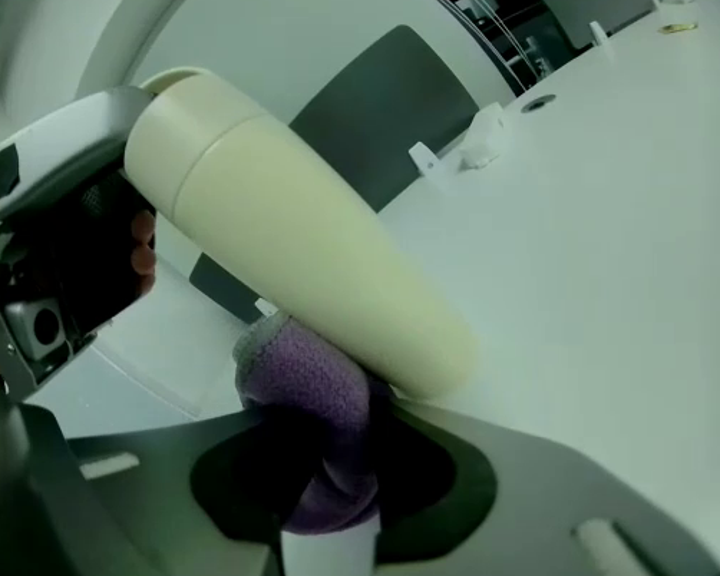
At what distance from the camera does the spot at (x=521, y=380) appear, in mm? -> around 91 millimeters
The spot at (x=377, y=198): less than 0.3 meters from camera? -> no
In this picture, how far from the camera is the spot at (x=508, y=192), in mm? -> around 182 millimeters
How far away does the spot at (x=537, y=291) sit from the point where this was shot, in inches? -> around 4.4 inches
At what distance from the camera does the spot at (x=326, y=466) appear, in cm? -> around 8.9 centimeters
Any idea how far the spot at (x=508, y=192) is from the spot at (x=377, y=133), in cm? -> around 29.6 centimeters
